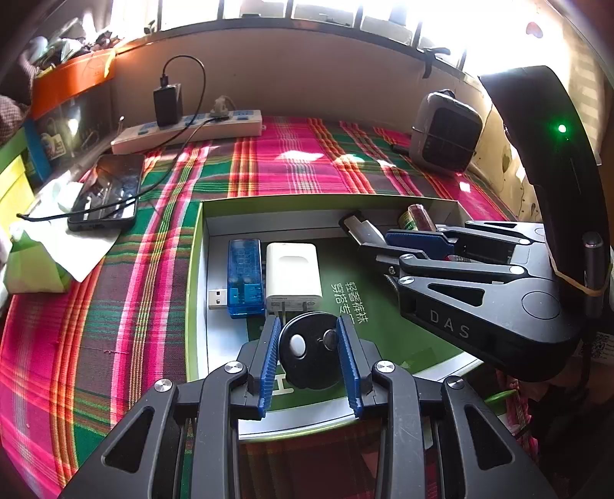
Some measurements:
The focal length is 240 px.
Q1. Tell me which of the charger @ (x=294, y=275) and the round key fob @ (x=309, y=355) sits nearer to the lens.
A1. the round key fob

